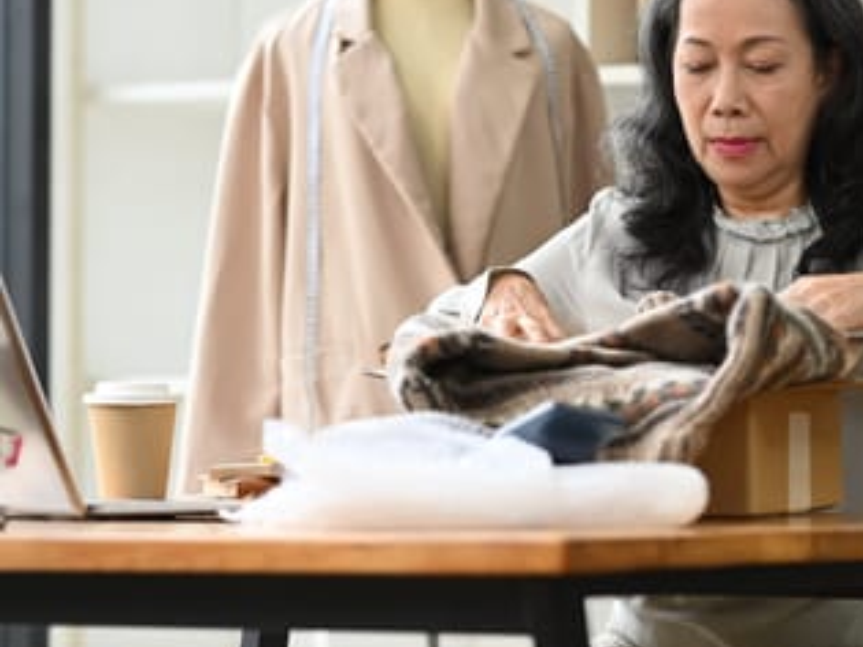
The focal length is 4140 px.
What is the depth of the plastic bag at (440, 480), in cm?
279.1
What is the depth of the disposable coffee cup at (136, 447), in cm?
362.7
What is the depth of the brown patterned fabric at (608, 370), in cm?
307.6
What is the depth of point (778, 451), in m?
3.136
